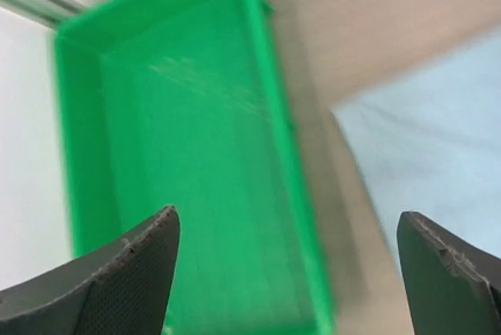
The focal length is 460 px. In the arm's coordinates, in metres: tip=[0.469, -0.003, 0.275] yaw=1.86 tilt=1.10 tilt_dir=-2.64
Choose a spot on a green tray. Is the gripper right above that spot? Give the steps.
Green tray: at (175, 106)
Where the gripper would land: (418, 234)
Error right in the picture ≈ -0.248 m
Error up in the picture ≈ 0.140 m
Picture right, in the arm's axes = (cos(yaw), sin(yaw)) = (cos(1.86), sin(1.86)) = (-0.285, 0.958)
Picture up, in the arm's axes = (-sin(yaw), cos(yaw)) = (-0.958, -0.285)
Move = error right × picture right + error up × picture up = -0.248 × (-0.285, 0.958) + 0.140 × (-0.958, -0.285) = (-0.063, -0.277) m
Target = tip + move = (0.469, -0.003) + (-0.063, -0.277) = (0.406, -0.280) m
Distance to move = √((-0.063)² + (-0.277)²) = 0.284 m
Lined up (within 0.02 m)? 0.284 ≥ 0.02, so no
